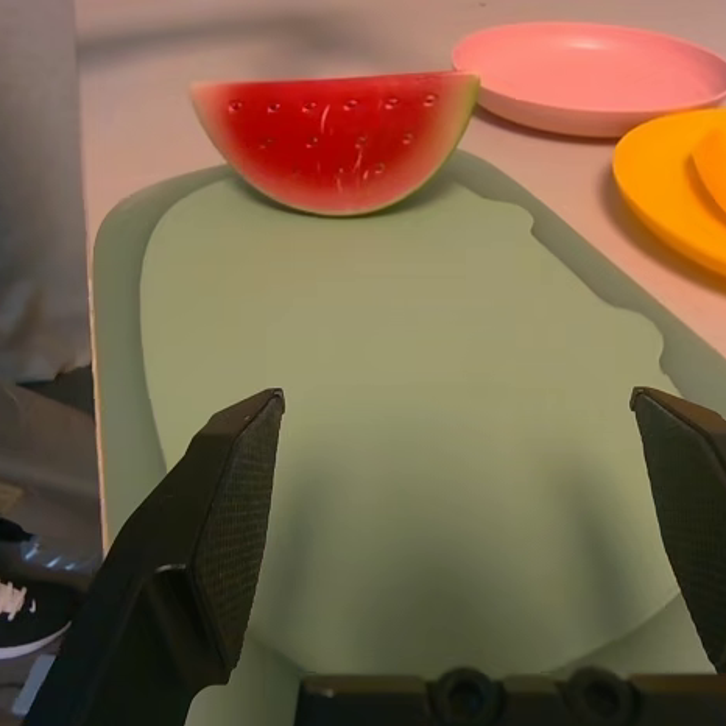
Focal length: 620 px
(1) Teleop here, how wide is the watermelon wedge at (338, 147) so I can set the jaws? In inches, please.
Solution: I'd say 2.3 inches.
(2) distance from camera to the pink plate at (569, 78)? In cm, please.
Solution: Roughly 43.3 centimetres from the viewpoint.
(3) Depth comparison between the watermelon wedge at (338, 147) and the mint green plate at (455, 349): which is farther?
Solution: The watermelon wedge sits farther back.
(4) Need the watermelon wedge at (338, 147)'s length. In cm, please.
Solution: I'd put the watermelon wedge at (338, 147) at 11.0 centimetres.
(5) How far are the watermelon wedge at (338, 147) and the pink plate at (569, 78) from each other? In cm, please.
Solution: They're about 23.8 centimetres apart.
